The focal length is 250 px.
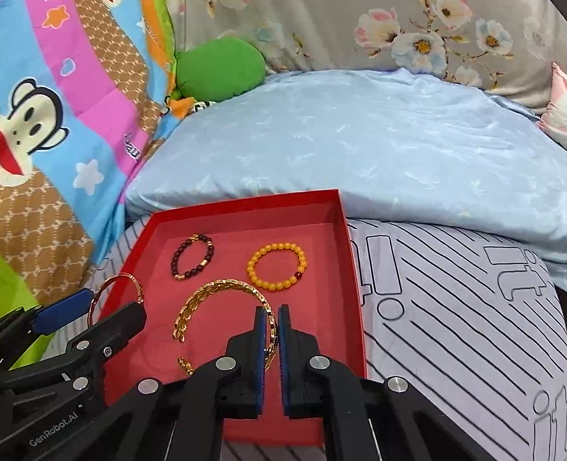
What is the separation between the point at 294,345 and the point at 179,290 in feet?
0.706

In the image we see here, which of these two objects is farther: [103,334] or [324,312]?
[324,312]

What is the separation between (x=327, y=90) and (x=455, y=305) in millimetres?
678

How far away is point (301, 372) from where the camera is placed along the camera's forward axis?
0.072 m

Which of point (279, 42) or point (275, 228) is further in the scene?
point (279, 42)

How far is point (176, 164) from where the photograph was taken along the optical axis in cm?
42.9

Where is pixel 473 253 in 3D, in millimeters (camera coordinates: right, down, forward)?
(223, 20, 231)

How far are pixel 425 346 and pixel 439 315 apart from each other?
3.5 cm

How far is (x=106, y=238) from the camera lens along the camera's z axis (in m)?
0.367

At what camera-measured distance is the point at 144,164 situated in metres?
0.467

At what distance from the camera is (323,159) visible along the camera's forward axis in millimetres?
354

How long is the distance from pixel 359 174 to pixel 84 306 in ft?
1.085

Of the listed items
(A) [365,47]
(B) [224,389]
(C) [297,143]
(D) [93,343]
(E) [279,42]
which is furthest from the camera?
(E) [279,42]

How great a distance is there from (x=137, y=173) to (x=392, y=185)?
1.508 feet

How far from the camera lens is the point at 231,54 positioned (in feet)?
2.479

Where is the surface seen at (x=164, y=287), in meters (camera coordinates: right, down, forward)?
(-0.140, 0.066, 0.267)

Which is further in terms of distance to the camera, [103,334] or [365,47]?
[365,47]

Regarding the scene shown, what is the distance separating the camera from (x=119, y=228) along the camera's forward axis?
1.272 feet

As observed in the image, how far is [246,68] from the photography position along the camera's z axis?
0.787 meters

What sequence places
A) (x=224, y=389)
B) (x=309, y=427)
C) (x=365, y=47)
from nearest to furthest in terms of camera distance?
(x=224, y=389), (x=309, y=427), (x=365, y=47)

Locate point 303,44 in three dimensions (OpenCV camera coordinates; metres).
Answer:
(0.084, -0.727, 0.776)

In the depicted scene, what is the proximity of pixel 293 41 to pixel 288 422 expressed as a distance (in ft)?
3.543

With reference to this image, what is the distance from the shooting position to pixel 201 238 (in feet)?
1.030
